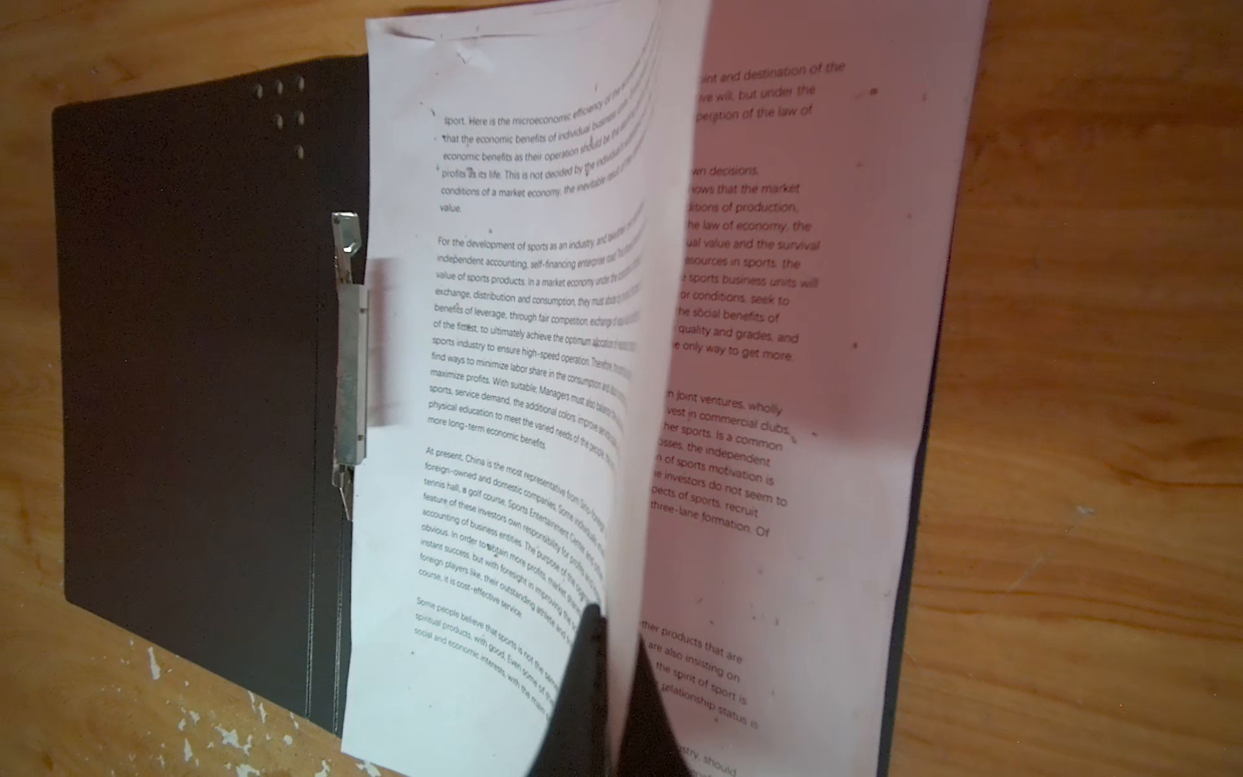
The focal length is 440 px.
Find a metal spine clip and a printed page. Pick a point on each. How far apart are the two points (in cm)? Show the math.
Metal spine clip: at (347, 236), depth ~ 19.7 cm
Printed page: at (835, 90), depth ~ 13.6 cm
Offset in the image plane ~ 19.0 cm
Depth offset = 19.7 - 13.6 = 6.1 cm
Total distance = sqrt(offset in the image plane**2 + depth offset**2) = sqrt(19.0**2 + 6.1**2) = 20.0 cm
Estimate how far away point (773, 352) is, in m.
0.14
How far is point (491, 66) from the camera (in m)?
0.17
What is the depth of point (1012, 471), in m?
0.13
